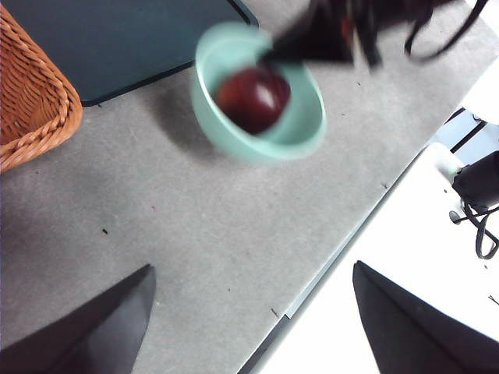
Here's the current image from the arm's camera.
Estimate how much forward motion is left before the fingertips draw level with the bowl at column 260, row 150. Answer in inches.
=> 7.2 in.
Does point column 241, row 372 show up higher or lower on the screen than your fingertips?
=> Lower.
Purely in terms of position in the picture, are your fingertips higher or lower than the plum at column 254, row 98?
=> Lower.
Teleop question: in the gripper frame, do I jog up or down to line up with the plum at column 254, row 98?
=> Up.
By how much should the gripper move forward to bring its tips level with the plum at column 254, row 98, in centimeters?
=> 20.7 cm.
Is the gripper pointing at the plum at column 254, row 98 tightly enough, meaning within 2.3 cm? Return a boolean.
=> False
